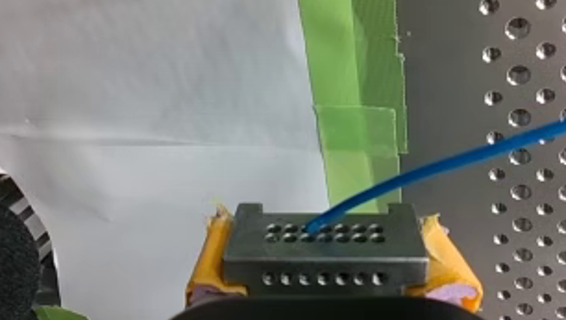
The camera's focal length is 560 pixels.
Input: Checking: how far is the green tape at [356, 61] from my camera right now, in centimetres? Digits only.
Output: 24.3
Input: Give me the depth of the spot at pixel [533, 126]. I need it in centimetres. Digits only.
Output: 23.4
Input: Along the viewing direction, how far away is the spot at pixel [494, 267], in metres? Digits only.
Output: 0.287
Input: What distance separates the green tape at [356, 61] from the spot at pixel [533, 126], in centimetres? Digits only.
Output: 8.1
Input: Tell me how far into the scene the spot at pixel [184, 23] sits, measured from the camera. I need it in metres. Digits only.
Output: 0.274
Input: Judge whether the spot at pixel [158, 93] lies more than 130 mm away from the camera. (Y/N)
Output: Y
